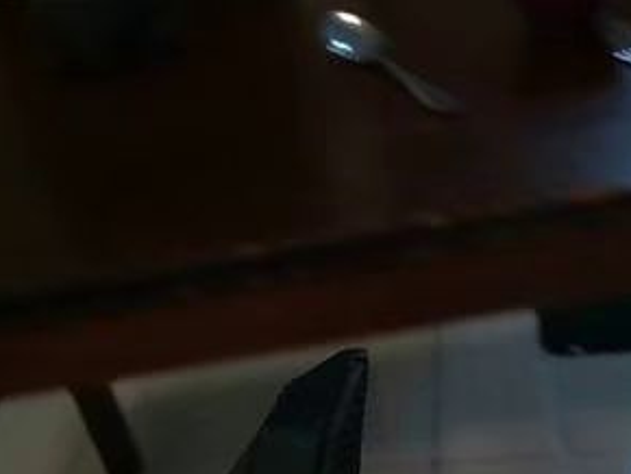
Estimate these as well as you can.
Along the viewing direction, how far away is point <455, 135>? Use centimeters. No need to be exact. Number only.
45
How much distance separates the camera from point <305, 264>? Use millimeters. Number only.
381
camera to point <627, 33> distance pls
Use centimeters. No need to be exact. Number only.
53
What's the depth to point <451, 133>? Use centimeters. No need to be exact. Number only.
46
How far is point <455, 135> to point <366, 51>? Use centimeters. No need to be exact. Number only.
15
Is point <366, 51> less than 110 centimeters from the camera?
Yes.
